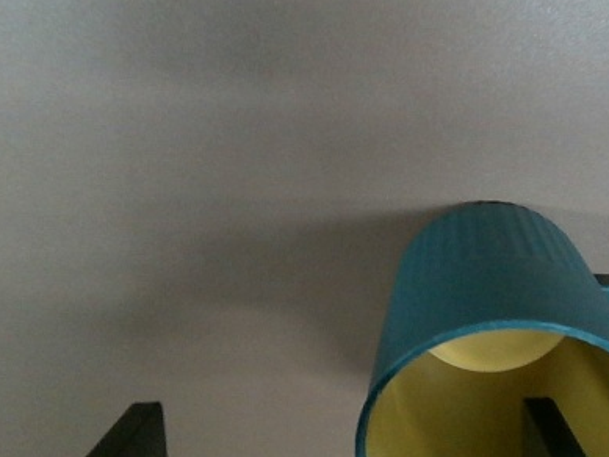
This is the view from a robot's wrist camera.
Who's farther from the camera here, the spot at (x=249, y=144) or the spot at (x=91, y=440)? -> spot at (x=91, y=440)
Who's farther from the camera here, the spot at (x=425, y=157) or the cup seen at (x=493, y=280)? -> spot at (x=425, y=157)
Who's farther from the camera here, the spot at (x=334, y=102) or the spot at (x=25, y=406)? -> spot at (x=25, y=406)
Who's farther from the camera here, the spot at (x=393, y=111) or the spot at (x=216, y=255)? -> spot at (x=216, y=255)
